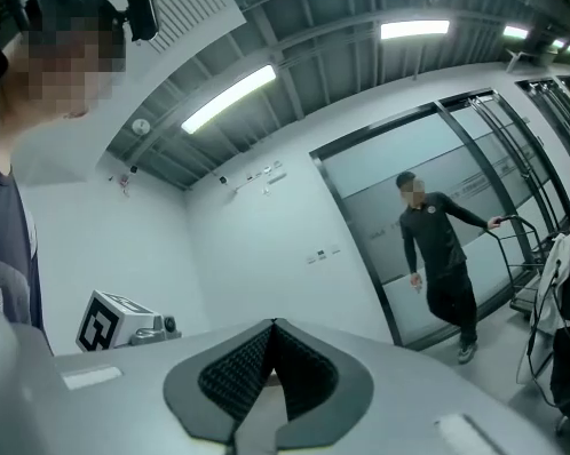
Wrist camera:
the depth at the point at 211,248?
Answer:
2.38 m
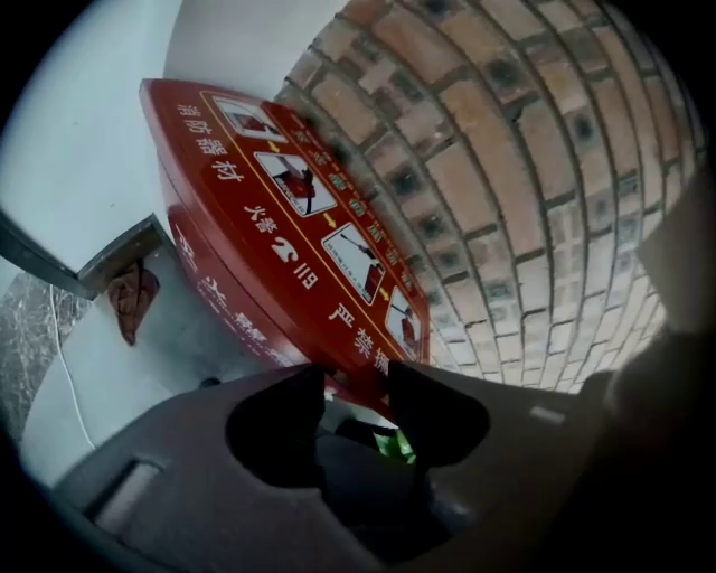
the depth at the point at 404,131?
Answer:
0.16 m
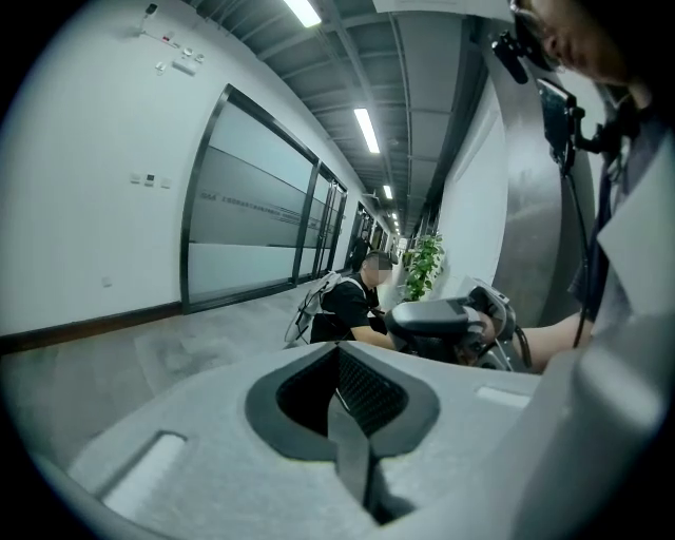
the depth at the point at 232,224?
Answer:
1.75 m
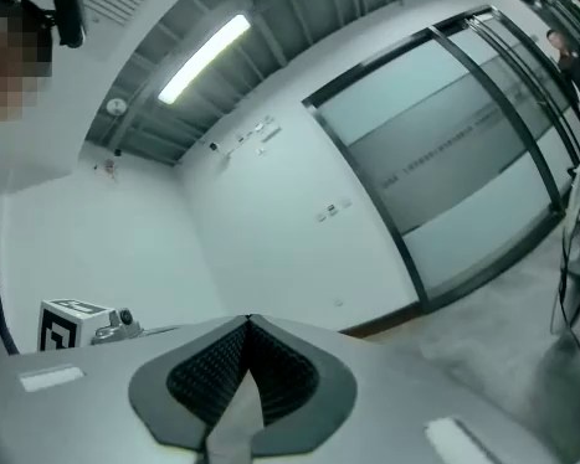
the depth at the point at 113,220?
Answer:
1.44 m
